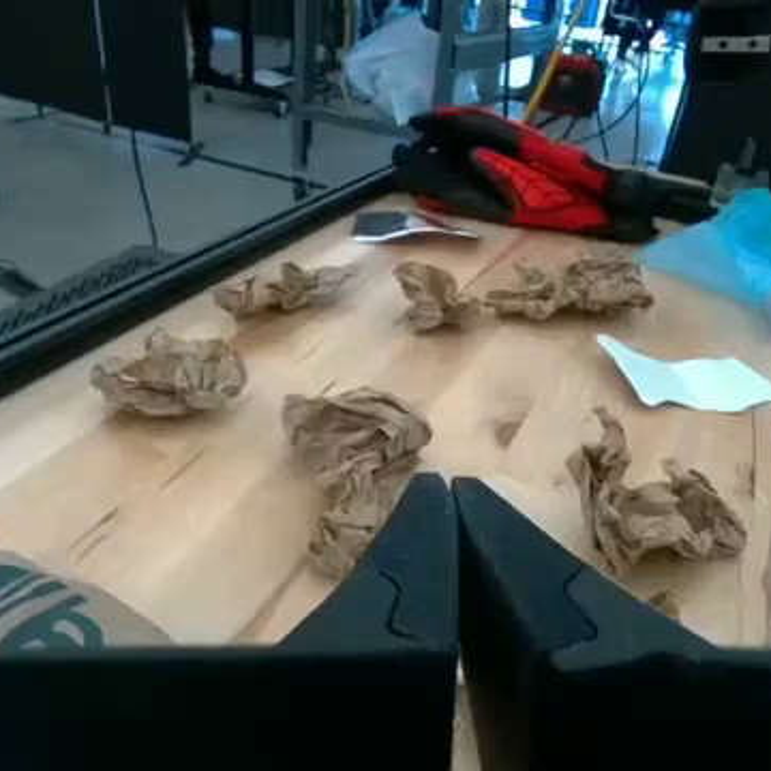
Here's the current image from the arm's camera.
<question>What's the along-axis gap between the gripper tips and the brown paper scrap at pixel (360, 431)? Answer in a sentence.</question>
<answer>Ignoring sideways offset, the brown paper scrap at pixel (360, 431) is ahead of the fingertips along the approach axis by 7.2 inches.</answer>
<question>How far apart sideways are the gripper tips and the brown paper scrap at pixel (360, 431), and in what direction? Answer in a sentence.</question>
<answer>Lining my fingers up with the brown paper scrap at pixel (360, 431) takes a sideways move of 1.1 inches to the left.</answer>
